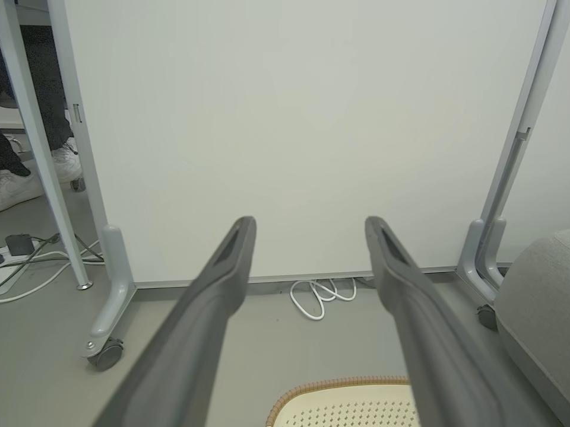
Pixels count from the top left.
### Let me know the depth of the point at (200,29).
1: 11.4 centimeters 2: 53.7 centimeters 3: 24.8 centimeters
2

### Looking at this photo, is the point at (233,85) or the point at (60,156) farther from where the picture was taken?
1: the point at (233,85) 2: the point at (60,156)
2

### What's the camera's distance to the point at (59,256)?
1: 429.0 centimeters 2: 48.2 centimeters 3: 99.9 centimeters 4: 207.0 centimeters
3

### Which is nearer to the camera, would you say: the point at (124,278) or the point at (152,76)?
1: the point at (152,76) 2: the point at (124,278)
1

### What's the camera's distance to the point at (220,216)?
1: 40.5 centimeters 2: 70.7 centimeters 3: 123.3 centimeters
2

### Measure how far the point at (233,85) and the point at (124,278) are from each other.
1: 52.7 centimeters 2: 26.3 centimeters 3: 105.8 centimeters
1

